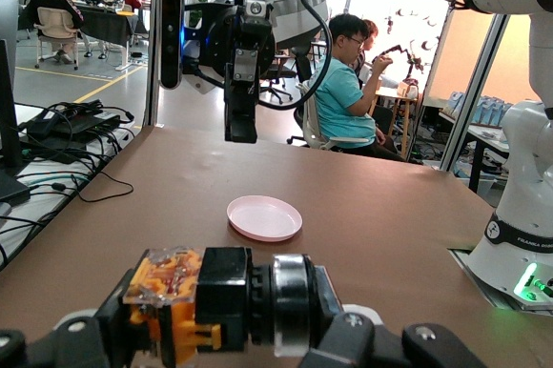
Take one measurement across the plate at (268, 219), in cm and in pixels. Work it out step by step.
True span ≈ 18.8 cm
Edge pixels: (227, 212), (301, 224)
Span in pixels = √((301 - 227)² + (224 - 212)²) = 75 px
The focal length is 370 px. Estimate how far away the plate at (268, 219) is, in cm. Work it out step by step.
Depth = focal length × true span / span in pixels = 370 × 18.8 / 75 = 92.7 cm
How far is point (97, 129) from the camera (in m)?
1.308
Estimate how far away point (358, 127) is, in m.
2.231
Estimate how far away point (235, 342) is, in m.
0.118
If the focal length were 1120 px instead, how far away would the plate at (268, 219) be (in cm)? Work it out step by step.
Depth = focal length × true span / span in pixels = 1120 × 18.8 / 75 = 280.7 cm
